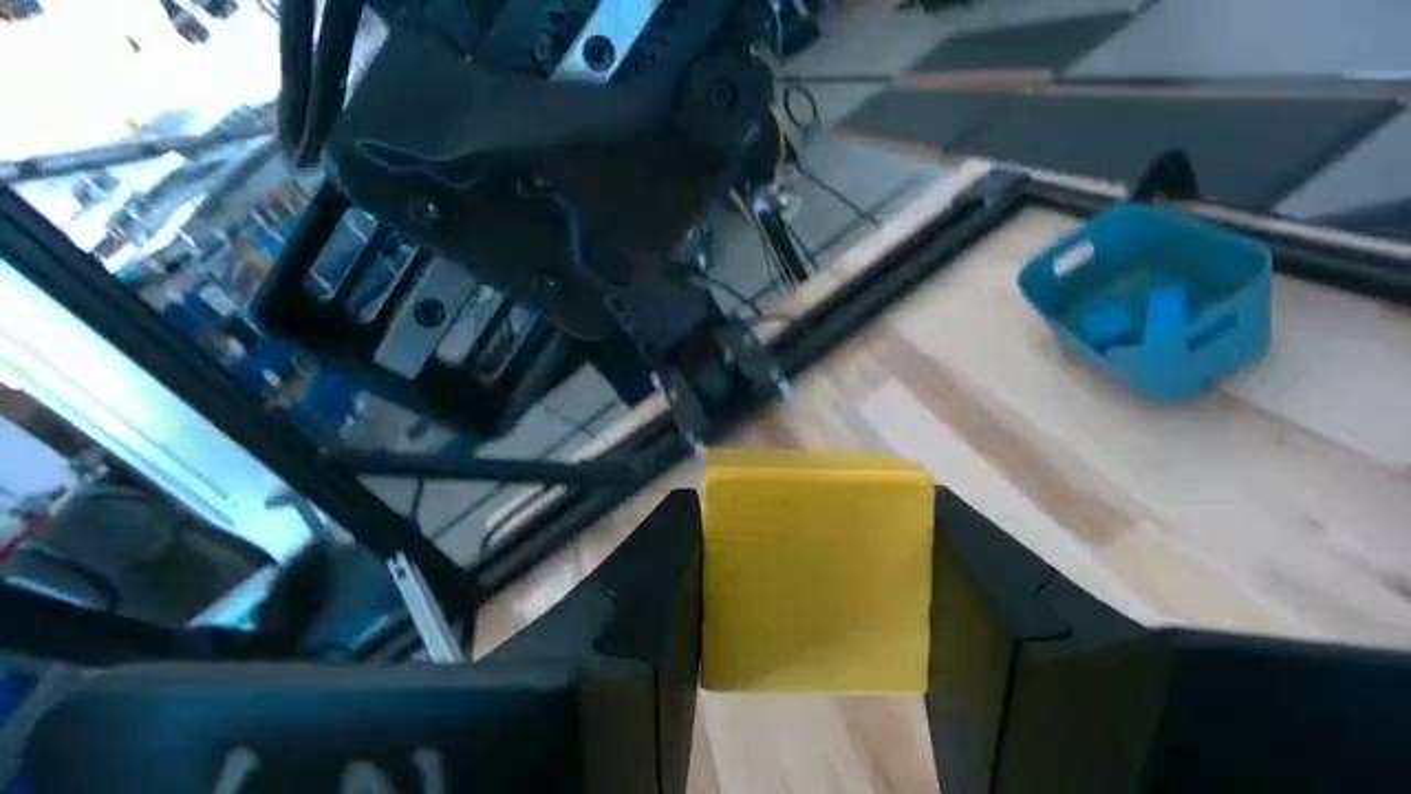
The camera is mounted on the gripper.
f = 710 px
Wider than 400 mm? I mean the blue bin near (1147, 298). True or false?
false
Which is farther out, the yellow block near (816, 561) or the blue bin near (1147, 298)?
the blue bin
